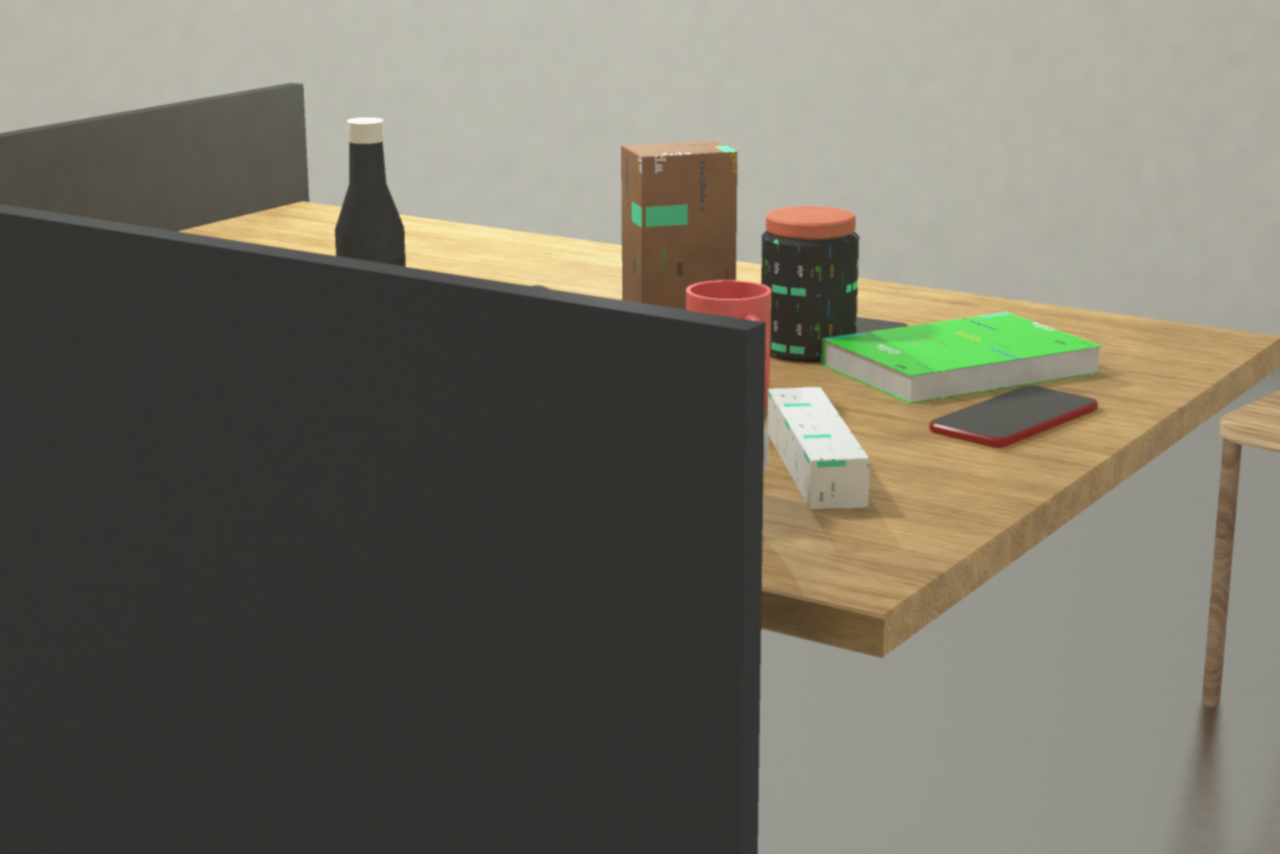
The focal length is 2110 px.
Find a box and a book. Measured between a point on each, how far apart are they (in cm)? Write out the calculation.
Box: at (818, 449), depth: about 153.9 cm
Book: at (960, 357), depth: about 183.0 cm
Offset across the image: about 16.7 cm
Depth offset = 183.0 - 153.9 = 29.1 cm
Total distance = sqrt(offset across the image^2 + depth offset^2) = sqrt(16.7^2 + 29.1^2) = 33.6 cm
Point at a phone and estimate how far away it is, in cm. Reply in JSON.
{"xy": [1013, 416], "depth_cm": 172.0}
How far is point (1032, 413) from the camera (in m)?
1.728
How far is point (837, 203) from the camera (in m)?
5.005
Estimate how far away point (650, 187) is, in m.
1.972
